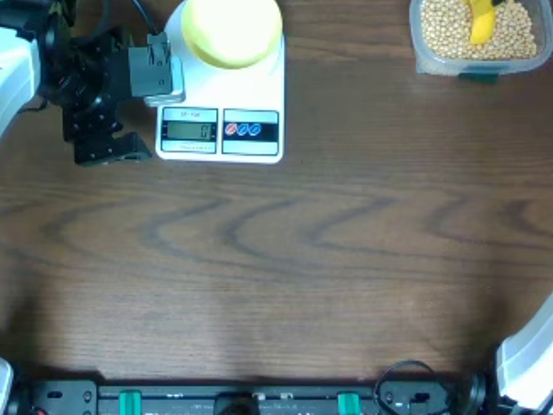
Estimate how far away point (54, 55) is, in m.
0.625
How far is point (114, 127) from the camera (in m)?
0.734
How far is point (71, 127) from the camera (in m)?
0.761
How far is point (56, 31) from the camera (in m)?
0.618
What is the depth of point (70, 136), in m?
0.759
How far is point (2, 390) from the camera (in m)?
0.678
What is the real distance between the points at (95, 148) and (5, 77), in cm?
22.2
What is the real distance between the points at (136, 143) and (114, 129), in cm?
2.9
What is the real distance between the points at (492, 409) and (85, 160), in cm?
43.5
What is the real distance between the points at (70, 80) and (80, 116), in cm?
6.3
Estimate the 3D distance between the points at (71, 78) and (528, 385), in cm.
47.0
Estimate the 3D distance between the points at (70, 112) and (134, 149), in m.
0.077
